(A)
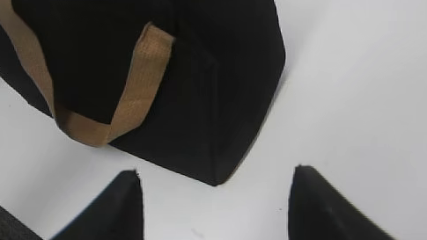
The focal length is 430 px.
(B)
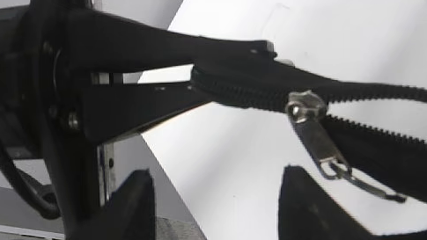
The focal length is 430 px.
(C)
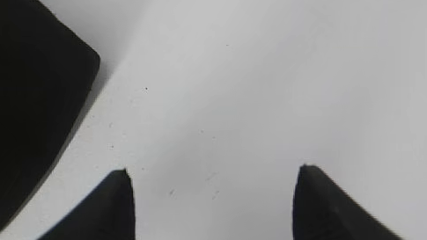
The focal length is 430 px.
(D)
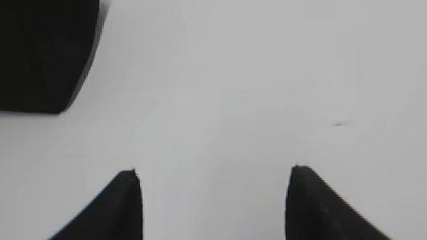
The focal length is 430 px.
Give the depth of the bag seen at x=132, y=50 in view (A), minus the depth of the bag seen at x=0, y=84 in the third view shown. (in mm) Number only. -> 105
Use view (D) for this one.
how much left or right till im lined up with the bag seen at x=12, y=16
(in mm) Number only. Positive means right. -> -144
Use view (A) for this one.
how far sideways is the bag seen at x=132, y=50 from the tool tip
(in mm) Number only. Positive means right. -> -56
